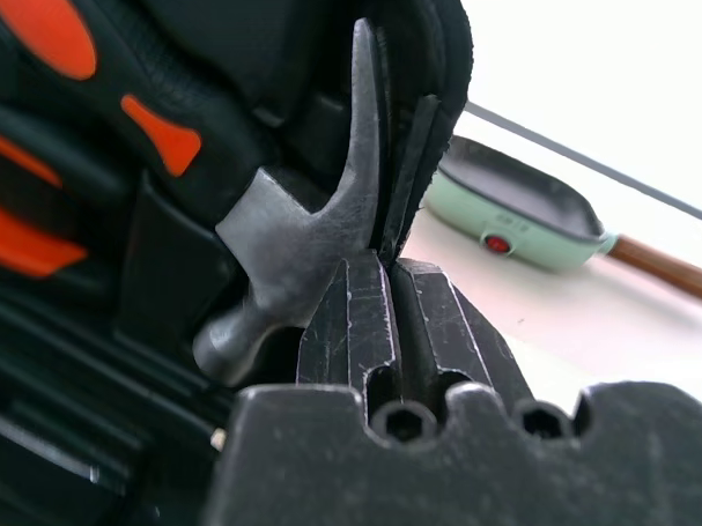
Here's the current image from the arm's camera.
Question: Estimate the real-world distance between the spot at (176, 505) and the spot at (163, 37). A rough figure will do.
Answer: Approximately 136 mm

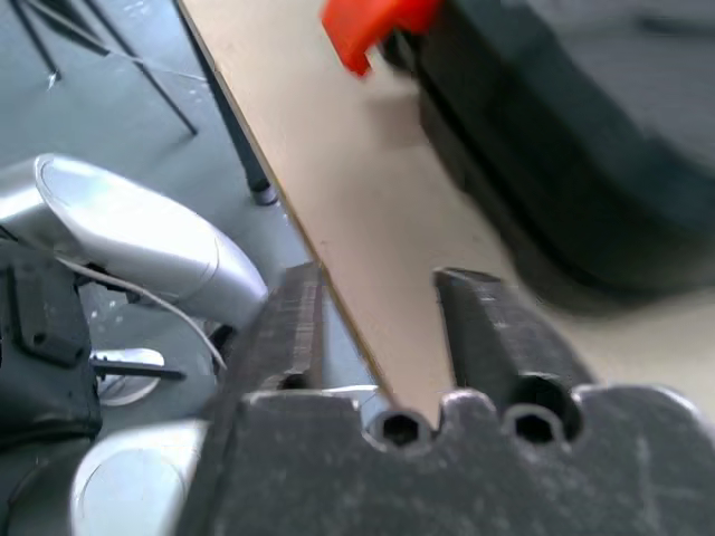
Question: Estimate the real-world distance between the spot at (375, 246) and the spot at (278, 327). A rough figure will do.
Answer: Approximately 88 mm

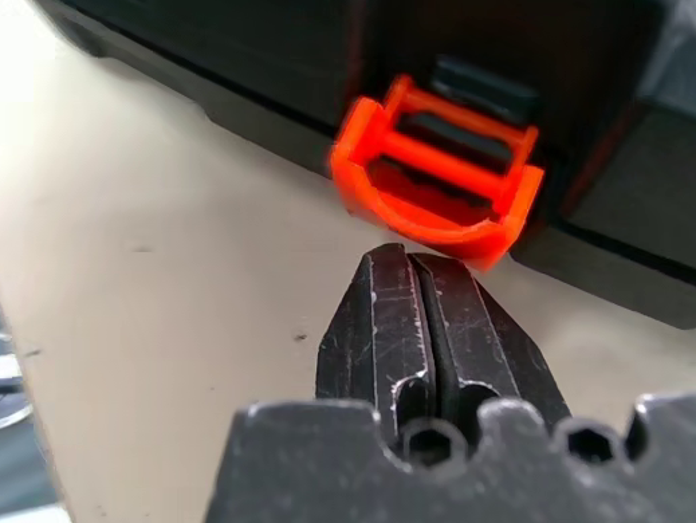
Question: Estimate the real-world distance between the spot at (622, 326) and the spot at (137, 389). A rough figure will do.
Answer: Approximately 98 mm

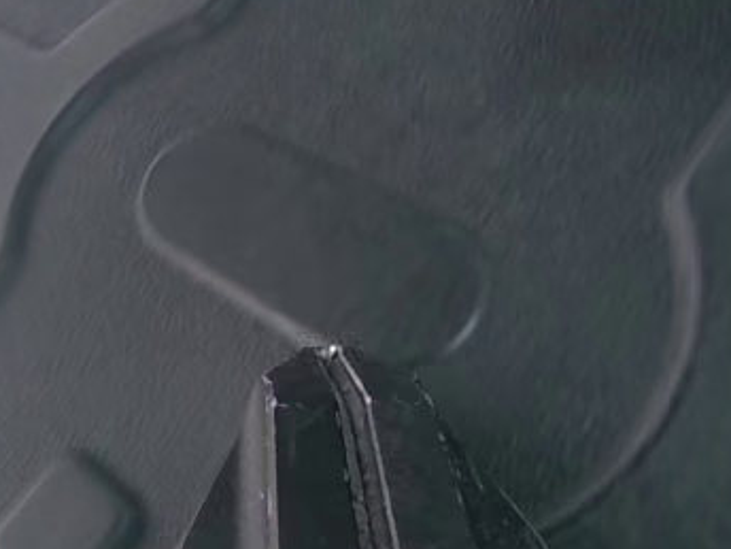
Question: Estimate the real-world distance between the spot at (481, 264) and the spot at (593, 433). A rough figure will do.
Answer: Approximately 26 mm

